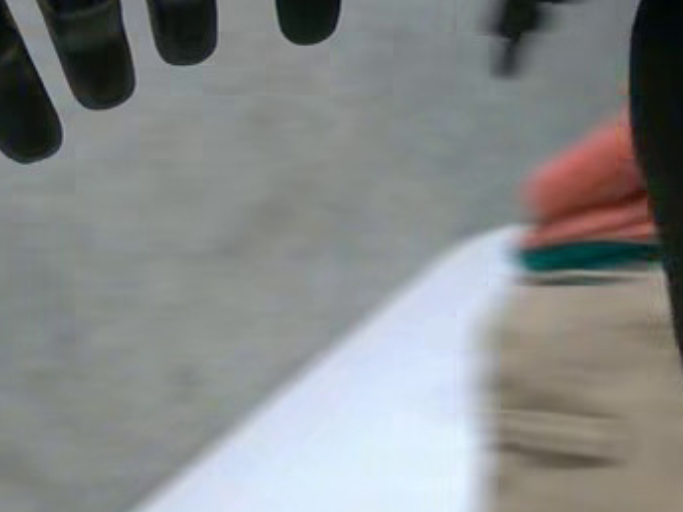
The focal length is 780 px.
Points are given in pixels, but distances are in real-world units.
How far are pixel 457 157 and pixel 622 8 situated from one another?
0.541m

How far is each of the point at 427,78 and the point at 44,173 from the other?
53.2cm

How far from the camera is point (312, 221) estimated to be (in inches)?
34.95

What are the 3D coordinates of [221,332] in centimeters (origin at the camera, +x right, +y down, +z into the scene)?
(-12.3, 7.9, 79.3)

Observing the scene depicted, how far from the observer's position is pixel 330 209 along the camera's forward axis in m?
0.907

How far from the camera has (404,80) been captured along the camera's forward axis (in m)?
1.014

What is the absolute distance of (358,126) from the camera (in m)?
0.954

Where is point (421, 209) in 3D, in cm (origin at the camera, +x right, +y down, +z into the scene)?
(10.2, -5.8, 100.0)

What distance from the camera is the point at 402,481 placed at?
50.4cm

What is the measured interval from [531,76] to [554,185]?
0.586 m

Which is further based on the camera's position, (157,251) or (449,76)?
(449,76)

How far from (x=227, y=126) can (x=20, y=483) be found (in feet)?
1.350

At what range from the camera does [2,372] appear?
0.656 meters

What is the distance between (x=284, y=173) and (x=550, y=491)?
0.541 metres

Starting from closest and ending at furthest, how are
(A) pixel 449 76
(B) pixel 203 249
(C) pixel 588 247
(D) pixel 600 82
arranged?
1. (C) pixel 588 247
2. (B) pixel 203 249
3. (A) pixel 449 76
4. (D) pixel 600 82

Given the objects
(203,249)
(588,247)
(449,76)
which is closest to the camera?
(588,247)

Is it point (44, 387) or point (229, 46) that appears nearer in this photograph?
point (44, 387)

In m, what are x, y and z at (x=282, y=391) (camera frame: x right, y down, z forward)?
(-0.062, 0.145, 0.819)

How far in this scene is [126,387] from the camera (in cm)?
72.1

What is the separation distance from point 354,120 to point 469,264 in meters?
0.223

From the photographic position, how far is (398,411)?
612mm

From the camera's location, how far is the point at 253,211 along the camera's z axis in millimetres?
840

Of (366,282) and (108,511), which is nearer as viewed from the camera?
(108,511)
